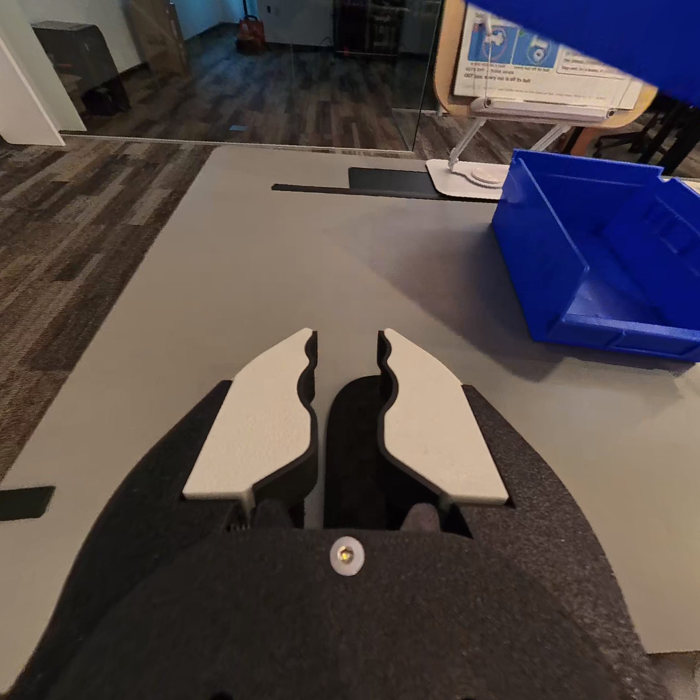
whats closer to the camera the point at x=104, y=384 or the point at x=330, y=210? The point at x=104, y=384
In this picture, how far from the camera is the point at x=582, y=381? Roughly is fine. 31 cm
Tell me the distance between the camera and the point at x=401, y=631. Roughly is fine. 4 cm
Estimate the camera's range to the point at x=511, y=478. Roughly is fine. 7 cm
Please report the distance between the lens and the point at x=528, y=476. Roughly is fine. 7 cm
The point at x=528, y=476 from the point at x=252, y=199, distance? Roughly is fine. 54 cm
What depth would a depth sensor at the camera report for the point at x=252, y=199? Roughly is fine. 48 cm
